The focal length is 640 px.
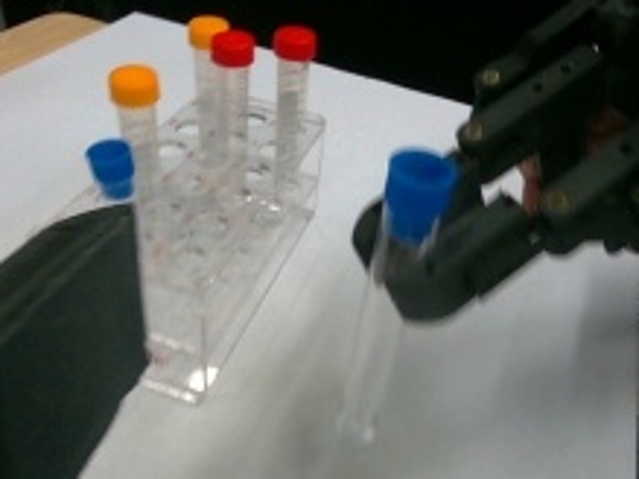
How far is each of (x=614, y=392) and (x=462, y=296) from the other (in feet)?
0.660

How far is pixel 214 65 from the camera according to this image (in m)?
0.339

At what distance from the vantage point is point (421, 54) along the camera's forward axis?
0.999 metres

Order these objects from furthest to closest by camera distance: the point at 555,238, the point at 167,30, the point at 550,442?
the point at 167,30
the point at 550,442
the point at 555,238

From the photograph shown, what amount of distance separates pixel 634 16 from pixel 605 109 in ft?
0.097

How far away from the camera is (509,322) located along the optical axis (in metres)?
0.351

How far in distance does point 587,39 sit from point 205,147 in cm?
20.4

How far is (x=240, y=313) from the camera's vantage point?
13.22 inches

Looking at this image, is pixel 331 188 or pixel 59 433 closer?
pixel 59 433

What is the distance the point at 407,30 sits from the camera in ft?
3.255

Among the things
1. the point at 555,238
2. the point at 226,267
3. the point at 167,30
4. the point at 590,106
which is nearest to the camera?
the point at 555,238

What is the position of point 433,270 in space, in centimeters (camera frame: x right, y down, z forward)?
(2.9, 0.8, 15.9)

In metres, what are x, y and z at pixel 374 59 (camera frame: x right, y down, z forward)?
(0.094, -0.303, 1.054)

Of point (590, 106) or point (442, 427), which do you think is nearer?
point (590, 106)

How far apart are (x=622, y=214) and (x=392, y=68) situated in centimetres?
93.4

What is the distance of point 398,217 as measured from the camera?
15.5cm

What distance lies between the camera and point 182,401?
296 mm

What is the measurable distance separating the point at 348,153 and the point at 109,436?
268mm

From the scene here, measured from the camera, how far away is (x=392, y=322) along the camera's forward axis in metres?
0.182

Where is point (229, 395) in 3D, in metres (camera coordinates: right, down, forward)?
(-0.042, 0.072, 0.301)

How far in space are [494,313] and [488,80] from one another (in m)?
0.194

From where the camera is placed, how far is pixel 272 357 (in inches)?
12.58

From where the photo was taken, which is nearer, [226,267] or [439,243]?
[439,243]
